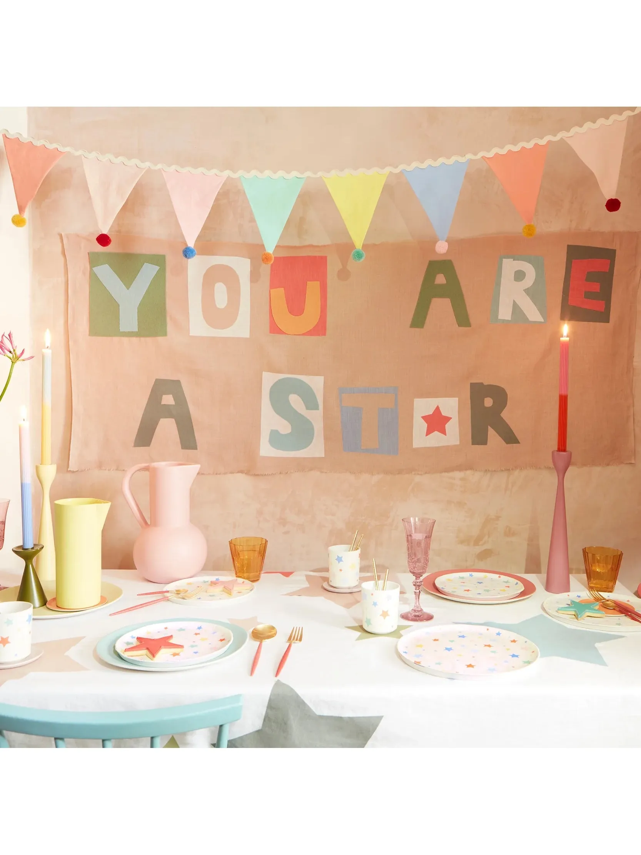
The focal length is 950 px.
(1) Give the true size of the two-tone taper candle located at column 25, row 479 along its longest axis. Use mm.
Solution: about 277 millimetres
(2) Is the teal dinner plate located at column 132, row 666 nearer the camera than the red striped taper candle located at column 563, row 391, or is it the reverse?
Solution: the teal dinner plate
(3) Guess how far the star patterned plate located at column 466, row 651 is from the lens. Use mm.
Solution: about 1632 millimetres
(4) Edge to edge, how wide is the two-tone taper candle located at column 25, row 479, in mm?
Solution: about 20 millimetres
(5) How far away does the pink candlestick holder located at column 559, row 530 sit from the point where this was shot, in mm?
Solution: about 1999 millimetres
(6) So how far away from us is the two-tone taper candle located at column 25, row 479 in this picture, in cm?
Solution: about 187.2 centimetres
